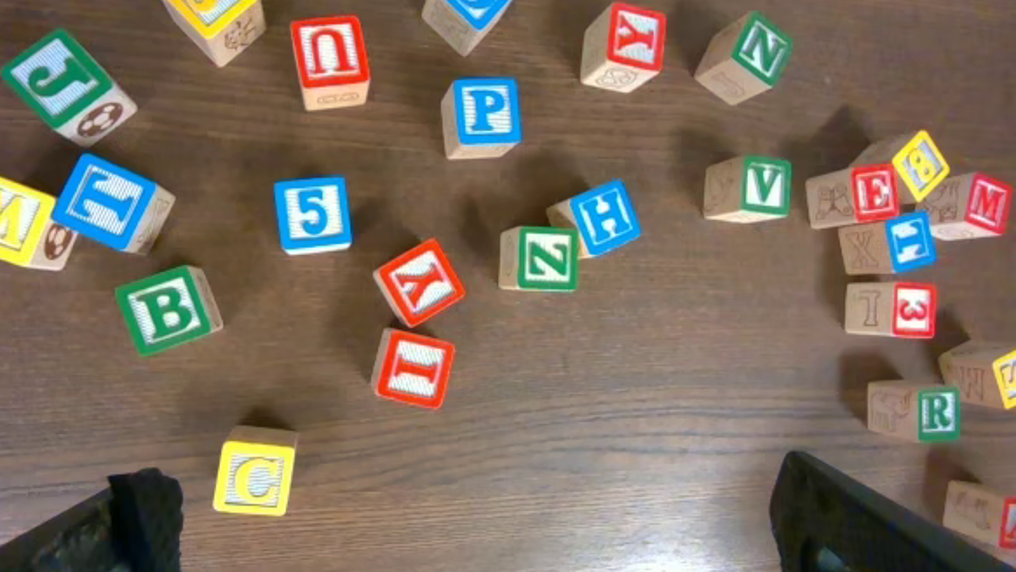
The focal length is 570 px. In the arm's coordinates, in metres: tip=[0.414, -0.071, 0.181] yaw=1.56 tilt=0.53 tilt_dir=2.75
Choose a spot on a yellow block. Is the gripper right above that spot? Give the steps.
Yellow block: pixel (2, 211)
Going straight down, the gripper lands at: (380, 383)
Error right in the picture ≈ -0.148 m
Error up in the picture ≈ 0.068 m
Picture right, in the arm's axes = (cos(yaw), sin(yaw)) = (cos(1.56), sin(1.56)) = (0.011, 1.000)
Picture up, in the arm's axes = (-sin(yaw), cos(yaw)) = (-1.000, 0.011)
Move = error right × picture right + error up × picture up = -0.148 × (0.011, 1.000) + 0.068 × (-1.000, 0.011) = (-0.070, -0.147) m
Target = tip + move = (0.414, -0.071) + (-0.070, -0.147) = (0.344, -0.218) m
Distance to move = √((-0.070)² + (-0.147)²) = 0.163 m
Lined up (within 0.02 m)? 0.163 ≥ 0.02, so no
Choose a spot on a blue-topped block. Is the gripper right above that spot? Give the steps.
Blue-topped block: pixel (312, 199)
Going straight down, the gripper lands at: (380, 383)
Error right in the picture ≈ -0.030 m
Error up in the picture ≈ 0.080 m
Picture right, in the arm's axes = (cos(yaw), sin(yaw)) = (cos(1.56), sin(1.56)) = (0.011, 1.000)
Picture up, in the arm's axes = (-sin(yaw), cos(yaw)) = (-1.000, 0.011)
Move = error right × picture right + error up × picture up = -0.030 × (0.011, 1.000) + 0.080 × (-1.000, 0.011) = (-0.080, -0.029) m
Target = tip + move = (0.414, -0.071) + (-0.080, -0.029) = (0.334, -0.100) m
Distance to move = √((-0.080)² + (-0.029)²) = 0.085 m
Lined up (within 0.02 m)? 0.085 ≥ 0.02, so no
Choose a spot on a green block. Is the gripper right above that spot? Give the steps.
Green block: pixel (169, 311)
Going straight down, the gripper lands at: (380, 383)
Error right in the picture ≈ -0.086 m
Error up in the picture ≈ 0.031 m
Picture right, in the arm's axes = (cos(yaw), sin(yaw)) = (cos(1.56), sin(1.56)) = (0.011, 1.000)
Picture up, in the arm's axes = (-sin(yaw), cos(yaw)) = (-1.000, 0.011)
Move = error right × picture right + error up × picture up = -0.086 × (0.011, 1.000) + 0.031 × (-1.000, 0.011) = (-0.032, -0.086) m
Target = tip + move = (0.414, -0.071) + (-0.032, -0.086) = (0.382, -0.157) m
Distance to move = √((-0.032)² + (-0.086)²) = 0.092 m
Lined up (within 0.02 m)? 0.092 ≥ 0.02, so no
